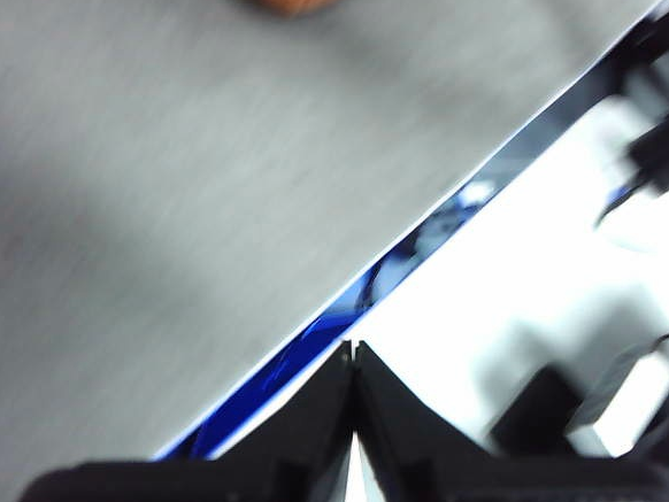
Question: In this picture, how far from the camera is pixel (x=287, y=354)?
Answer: Pixel (x=287, y=354) lies at roughly 13.9 inches from the camera.

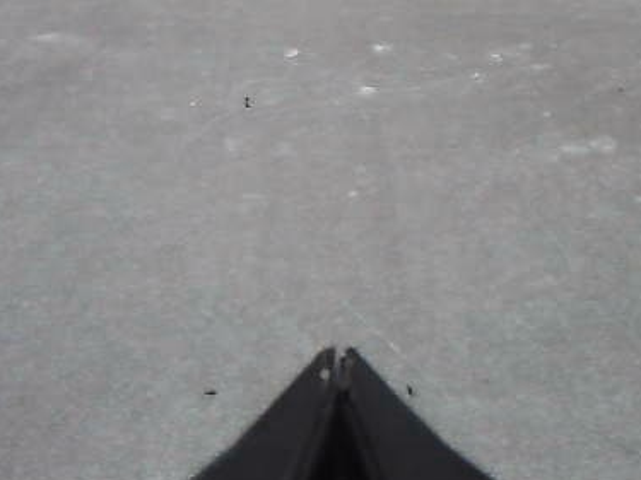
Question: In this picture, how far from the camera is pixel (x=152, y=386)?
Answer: Pixel (x=152, y=386) lies at roughly 11.4 inches from the camera.

